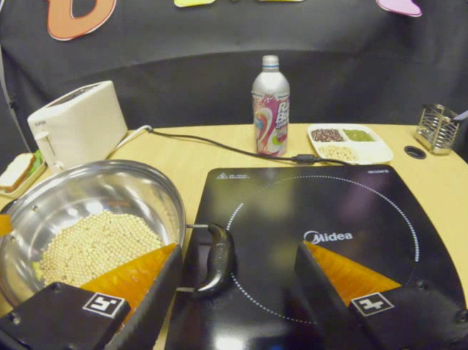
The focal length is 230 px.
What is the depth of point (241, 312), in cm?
14.0
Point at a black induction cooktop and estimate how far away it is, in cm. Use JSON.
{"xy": [326, 219], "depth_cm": 21.7}
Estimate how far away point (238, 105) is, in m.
0.616
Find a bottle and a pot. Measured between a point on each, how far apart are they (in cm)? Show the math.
Bottle: at (272, 105), depth: about 35.2 cm
Pot: at (89, 207), depth: about 27.2 cm
Offset across the image: about 32.1 cm
Depth offset = 35.2 - 27.2 = 8.0 cm
Total distance = sqrt(offset across the image^2 + depth offset^2) = sqrt(32.1^2 + 8.0^2) = 33.1 cm
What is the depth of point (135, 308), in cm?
7.0
